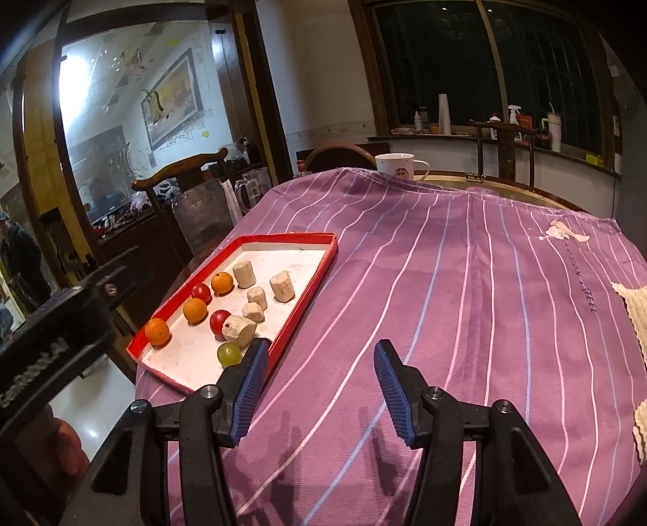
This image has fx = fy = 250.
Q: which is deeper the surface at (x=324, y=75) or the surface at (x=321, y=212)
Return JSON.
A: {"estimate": "surface at (x=324, y=75)"}
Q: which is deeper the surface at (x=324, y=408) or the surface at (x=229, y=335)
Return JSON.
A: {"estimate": "surface at (x=229, y=335)"}
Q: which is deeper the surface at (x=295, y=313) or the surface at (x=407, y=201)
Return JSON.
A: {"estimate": "surface at (x=407, y=201)"}
